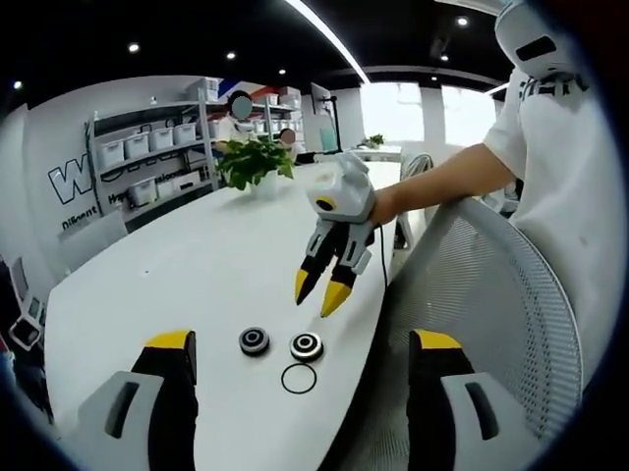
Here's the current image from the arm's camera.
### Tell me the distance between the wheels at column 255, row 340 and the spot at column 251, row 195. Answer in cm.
Straight line: 93 cm.

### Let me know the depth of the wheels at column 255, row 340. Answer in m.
Maybe 0.25 m.

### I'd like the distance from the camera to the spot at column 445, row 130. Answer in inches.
I'd say 159 in.

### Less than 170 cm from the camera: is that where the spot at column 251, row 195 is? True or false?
true

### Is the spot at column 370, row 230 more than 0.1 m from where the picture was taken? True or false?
true

